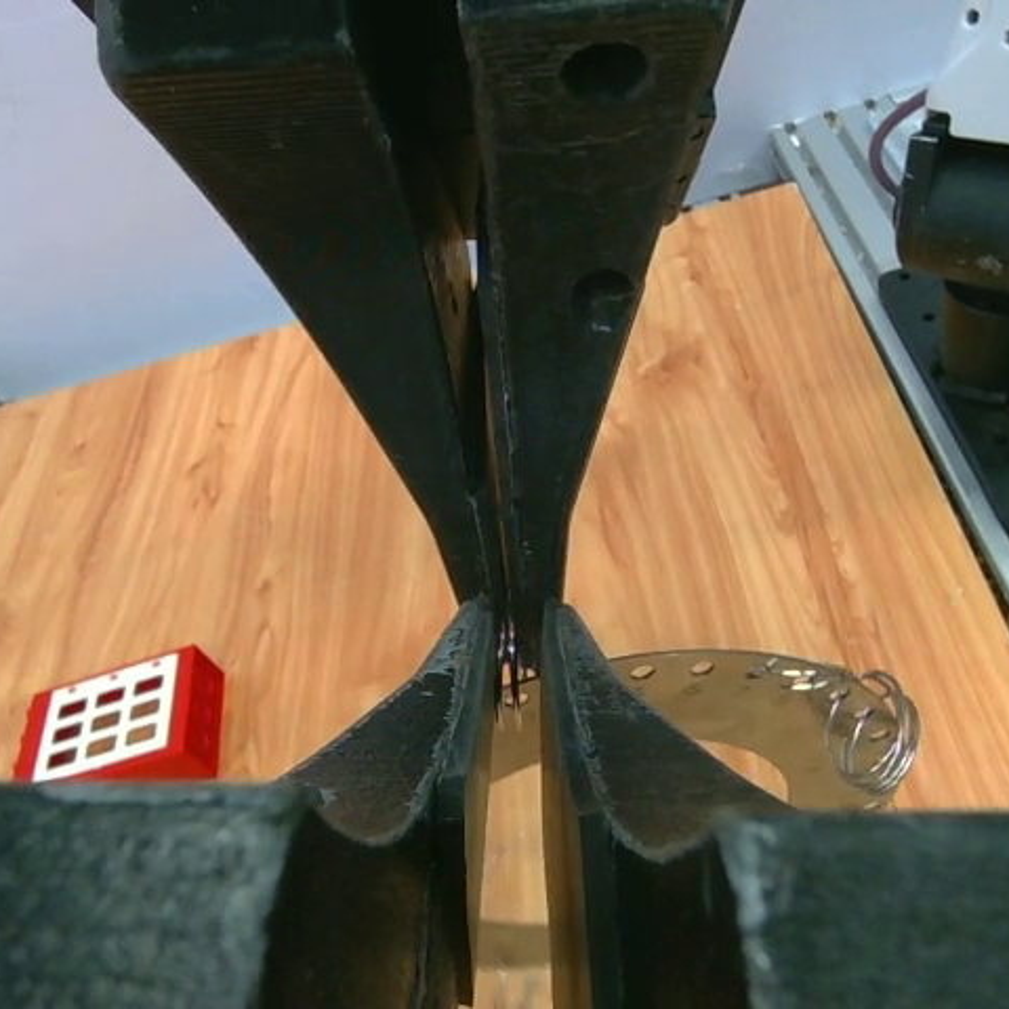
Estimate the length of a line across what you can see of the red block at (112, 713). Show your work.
Physical size ≈ 10.4 cm
Opposite edges: (28, 713), (221, 713)
Size in pixels = 221 - 28 = 193 px
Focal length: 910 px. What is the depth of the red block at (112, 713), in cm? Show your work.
Distance from the camera = focal length · physical size / size in pixels = 910 · 10.4 / 193 = 49.0 cm
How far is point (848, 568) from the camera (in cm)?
42.8
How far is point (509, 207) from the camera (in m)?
0.094
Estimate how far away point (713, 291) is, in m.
0.588
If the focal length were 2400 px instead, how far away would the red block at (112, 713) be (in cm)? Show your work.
Distance from the camera = focal length · physical size / size in pixels = 2400 · 10.4 / 193 = 129.3 cm
